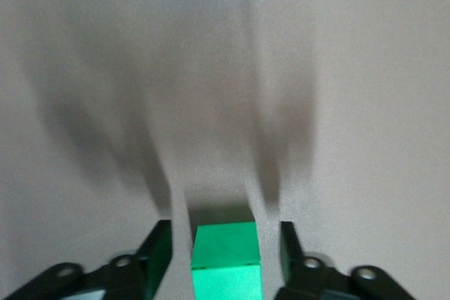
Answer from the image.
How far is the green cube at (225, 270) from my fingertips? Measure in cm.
3.1
